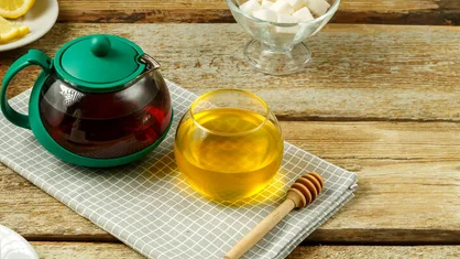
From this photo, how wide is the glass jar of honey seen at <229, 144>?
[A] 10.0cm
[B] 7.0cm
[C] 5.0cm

A

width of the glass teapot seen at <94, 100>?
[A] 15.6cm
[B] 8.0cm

A

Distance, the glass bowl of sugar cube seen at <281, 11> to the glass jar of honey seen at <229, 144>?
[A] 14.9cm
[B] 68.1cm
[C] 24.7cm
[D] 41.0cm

C

